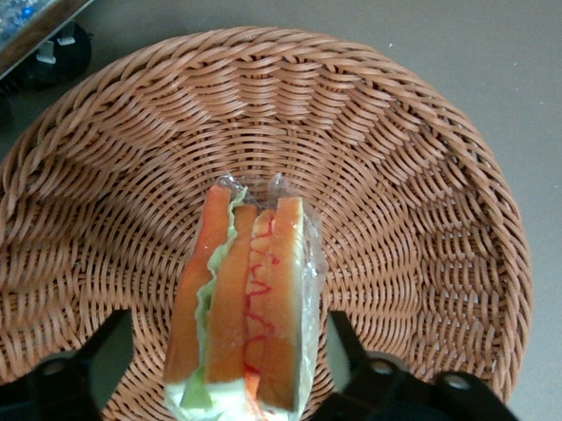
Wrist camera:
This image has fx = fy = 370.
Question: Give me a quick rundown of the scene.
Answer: A round woven basket sits on a plain grey surface with a bun-style item in clear plastic inside it. Two gripper fingers reach in from the bottom edge. Part of another object with some blue on it shows in the top left corner.

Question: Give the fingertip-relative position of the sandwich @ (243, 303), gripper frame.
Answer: right by 0.006m, up by 0.021m, back by 0.027m

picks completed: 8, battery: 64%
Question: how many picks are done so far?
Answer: 8 picks have been completed.

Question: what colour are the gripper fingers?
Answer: The gripper fingers are black.

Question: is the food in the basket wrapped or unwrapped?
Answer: It's wrapped in clear plastic.

